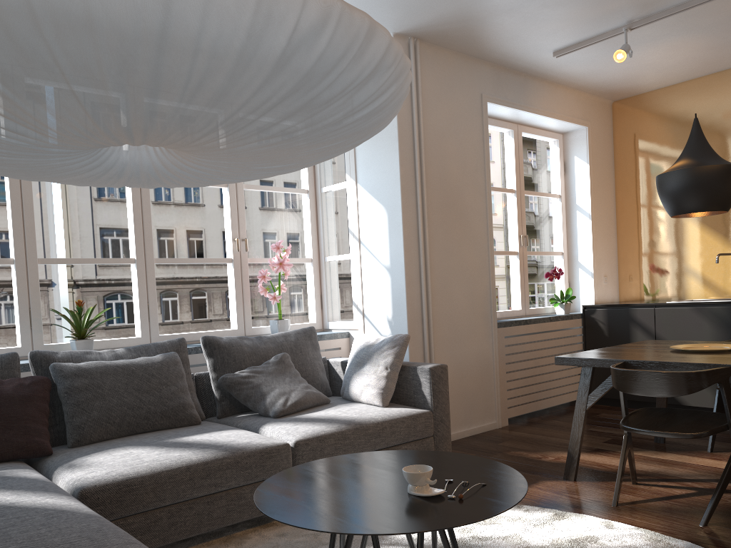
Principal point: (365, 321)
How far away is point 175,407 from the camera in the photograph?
3.25 metres

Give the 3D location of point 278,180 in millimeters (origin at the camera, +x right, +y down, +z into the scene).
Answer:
(-7317, -11924, 53255)

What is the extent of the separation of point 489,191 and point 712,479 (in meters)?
2.50

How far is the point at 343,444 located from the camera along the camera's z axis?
3138 millimetres

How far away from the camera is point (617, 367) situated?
9.70ft

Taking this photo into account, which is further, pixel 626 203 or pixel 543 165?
pixel 543 165

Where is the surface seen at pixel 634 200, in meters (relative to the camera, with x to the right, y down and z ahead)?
(2.52, -1.13, 5.90)

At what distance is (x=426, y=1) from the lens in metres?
3.73

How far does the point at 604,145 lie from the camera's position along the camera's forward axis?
5912 millimetres

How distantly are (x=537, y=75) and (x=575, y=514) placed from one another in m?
3.68

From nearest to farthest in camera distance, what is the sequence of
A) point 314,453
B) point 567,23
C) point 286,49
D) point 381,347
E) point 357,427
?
point 286,49 < point 314,453 < point 357,427 < point 381,347 < point 567,23

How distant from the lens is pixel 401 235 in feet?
13.9

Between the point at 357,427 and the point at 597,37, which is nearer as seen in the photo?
the point at 357,427

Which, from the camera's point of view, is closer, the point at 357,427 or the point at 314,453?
the point at 314,453

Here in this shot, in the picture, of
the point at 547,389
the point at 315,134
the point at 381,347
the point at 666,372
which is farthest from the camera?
the point at 547,389

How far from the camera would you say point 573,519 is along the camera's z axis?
9.31 ft

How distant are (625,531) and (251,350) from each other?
2235 mm

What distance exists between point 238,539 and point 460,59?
362cm

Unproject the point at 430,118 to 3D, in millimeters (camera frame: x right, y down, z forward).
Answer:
(455, -1418, 4400)

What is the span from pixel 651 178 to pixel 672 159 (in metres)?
0.24

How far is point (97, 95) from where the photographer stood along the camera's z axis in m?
1.21

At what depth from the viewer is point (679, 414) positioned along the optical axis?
3085 millimetres

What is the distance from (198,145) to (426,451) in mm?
1397
